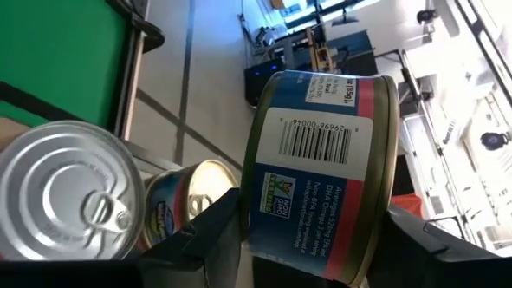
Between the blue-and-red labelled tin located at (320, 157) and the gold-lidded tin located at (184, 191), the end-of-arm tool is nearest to the blue-and-red labelled tin.
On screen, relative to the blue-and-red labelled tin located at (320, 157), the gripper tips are lower.
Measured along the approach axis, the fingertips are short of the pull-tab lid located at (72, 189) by 3.3 centimeters.
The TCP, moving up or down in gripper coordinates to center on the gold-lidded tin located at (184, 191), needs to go 4.3 centimeters down.
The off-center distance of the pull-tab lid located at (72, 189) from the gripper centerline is 11.6 centimeters left.
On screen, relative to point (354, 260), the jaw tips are higher.
